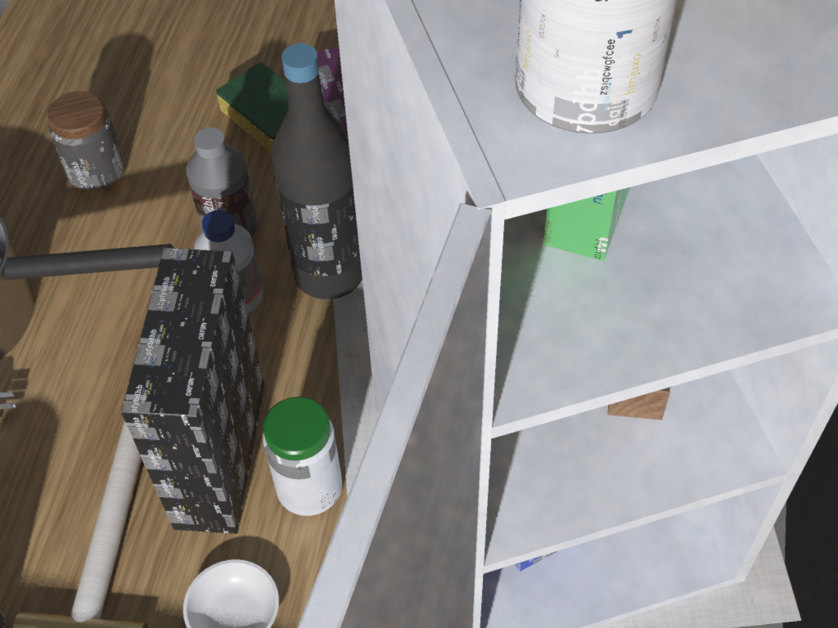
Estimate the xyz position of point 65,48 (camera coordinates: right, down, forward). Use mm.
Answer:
(-433, -325, 1457)

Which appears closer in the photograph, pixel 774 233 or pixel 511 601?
pixel 774 233

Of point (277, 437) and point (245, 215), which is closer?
point (277, 437)

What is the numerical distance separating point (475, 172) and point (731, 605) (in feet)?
2.134

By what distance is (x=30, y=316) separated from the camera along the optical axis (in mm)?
1223

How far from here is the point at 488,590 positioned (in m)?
1.033

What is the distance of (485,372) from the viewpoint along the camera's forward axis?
62.1 centimetres

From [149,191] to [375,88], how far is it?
69.8cm

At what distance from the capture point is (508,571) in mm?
1043

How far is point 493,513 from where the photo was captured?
33.84 inches

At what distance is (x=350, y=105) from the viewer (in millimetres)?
789

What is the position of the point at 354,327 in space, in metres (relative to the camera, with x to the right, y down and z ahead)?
(-0.065, 0.014, 1.209)

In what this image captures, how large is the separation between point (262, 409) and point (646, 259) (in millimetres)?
527

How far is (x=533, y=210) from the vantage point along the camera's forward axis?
52.3cm

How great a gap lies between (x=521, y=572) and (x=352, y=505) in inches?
25.24

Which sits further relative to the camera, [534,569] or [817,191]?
[534,569]

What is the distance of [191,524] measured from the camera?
107.3 cm

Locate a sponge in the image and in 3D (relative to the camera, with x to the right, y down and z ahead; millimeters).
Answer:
(256,102), at (-185, -240, 1351)

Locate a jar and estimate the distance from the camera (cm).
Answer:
(85, 140), 125.9 cm
